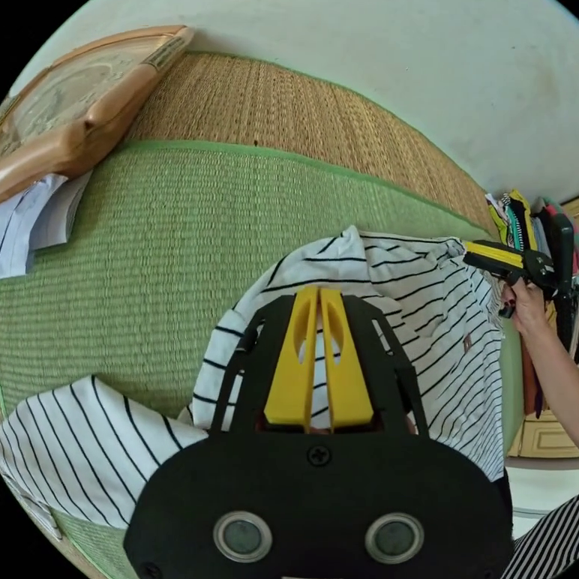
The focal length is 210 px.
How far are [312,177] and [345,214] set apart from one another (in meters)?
0.067

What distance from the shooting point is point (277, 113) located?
0.881ft

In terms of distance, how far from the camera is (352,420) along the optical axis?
5.8 cm

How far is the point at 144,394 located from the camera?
0.474 feet

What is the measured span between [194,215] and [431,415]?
1.318 feet

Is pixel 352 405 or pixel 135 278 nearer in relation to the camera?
pixel 352 405

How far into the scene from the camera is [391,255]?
267 millimetres

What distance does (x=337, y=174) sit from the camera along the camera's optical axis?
275mm

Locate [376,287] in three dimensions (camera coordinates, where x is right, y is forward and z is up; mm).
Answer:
(104, 241, 3)

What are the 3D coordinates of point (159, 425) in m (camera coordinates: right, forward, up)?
(-0.108, 0.131, -0.105)

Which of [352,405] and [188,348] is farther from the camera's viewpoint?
[188,348]

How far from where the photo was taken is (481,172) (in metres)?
0.586

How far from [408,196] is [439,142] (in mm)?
460

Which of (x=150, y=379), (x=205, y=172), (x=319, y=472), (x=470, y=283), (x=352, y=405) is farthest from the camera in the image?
(x=470, y=283)

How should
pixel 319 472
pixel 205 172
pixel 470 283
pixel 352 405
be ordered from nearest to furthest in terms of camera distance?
pixel 319 472 < pixel 352 405 < pixel 205 172 < pixel 470 283

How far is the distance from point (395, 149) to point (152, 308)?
0.521 meters

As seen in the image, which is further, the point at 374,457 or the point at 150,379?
the point at 150,379

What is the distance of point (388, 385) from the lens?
65mm

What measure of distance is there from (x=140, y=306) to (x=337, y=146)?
348mm

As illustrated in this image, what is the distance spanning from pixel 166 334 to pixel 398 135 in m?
0.609

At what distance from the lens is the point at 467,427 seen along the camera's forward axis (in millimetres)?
259

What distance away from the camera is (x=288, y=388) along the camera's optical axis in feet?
0.227

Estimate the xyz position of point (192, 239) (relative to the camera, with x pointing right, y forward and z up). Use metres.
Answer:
(-0.093, 0.189, 0.047)
